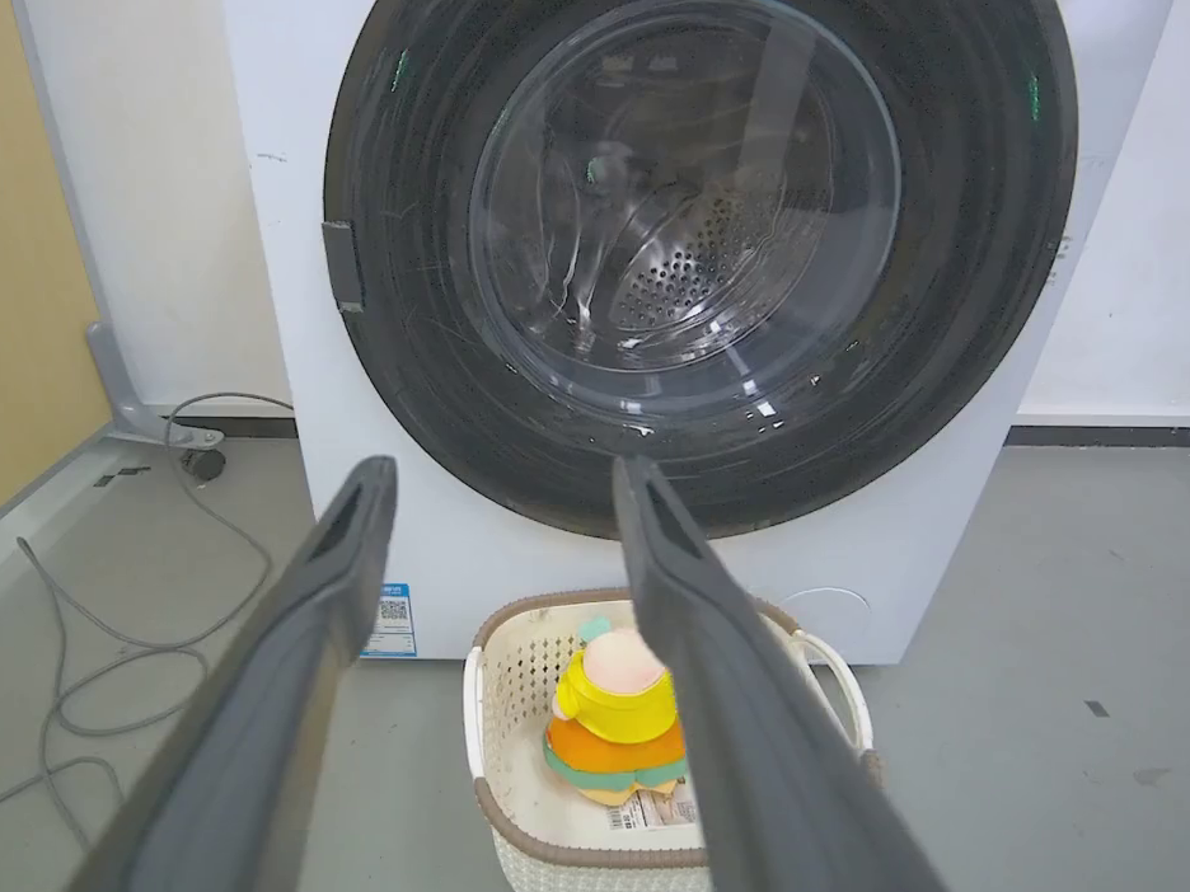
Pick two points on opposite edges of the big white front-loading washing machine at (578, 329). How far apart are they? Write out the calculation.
Physical size ~ 60.4 cm
Opposite edges: (280, 329), (1046, 329)
Size in pixels = 1046 - 280 = 766 px
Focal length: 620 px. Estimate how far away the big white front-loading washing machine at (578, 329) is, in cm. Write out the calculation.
Depth = focal length * physical size / size in pixels = 620 * 60.4 / 766 = 48.9 cm
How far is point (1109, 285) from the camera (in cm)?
96.9
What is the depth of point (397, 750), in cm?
63.7
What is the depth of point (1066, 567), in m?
0.84
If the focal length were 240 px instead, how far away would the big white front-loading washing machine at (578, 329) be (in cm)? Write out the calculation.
Depth = focal length * physical size / size in pixels = 240 * 60.4 / 766 = 18.9 cm
